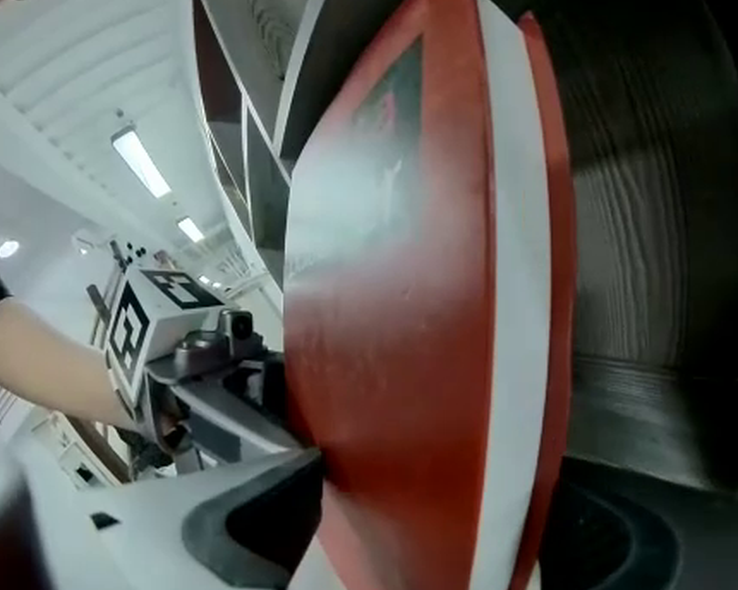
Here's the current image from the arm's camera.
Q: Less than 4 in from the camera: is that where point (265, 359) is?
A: no
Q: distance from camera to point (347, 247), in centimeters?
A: 8.3 cm
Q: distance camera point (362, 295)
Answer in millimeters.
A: 73 mm
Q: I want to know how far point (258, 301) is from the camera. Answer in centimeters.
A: 141.8 cm
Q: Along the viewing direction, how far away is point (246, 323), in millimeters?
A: 203 mm
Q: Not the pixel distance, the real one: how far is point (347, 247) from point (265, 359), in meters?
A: 0.157 m
